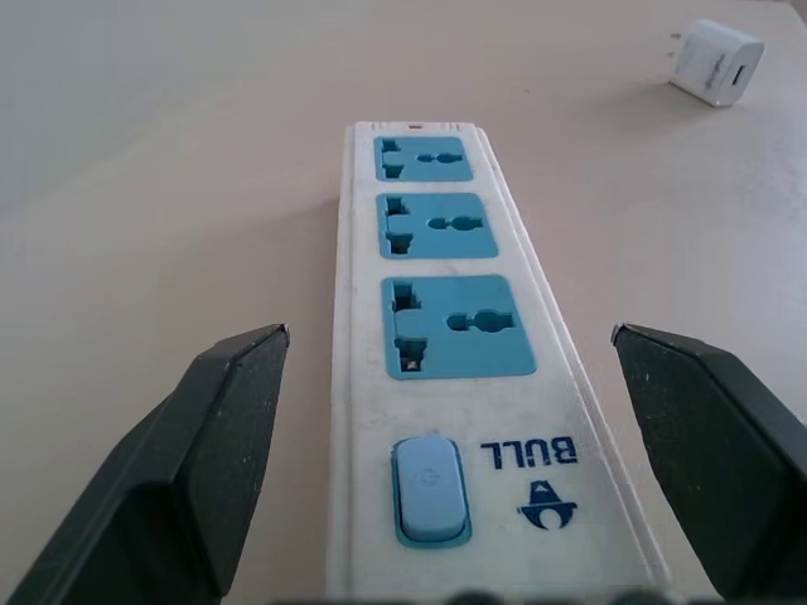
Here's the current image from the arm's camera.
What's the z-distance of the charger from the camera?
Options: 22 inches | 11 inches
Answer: 11 inches
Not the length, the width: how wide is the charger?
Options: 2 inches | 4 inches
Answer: 2 inches
